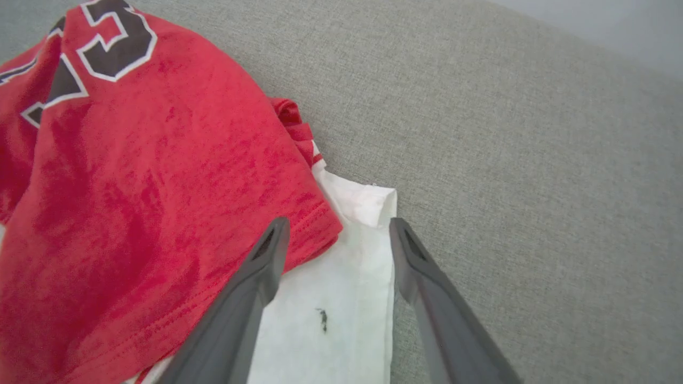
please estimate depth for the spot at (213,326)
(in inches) 2.4 inches
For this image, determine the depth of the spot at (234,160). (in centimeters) 13.7 centimeters
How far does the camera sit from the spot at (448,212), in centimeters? 15.9 centimeters
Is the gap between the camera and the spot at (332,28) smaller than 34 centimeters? yep
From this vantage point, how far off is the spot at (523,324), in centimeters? 14.3 centimeters
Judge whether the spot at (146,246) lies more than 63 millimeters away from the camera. yep
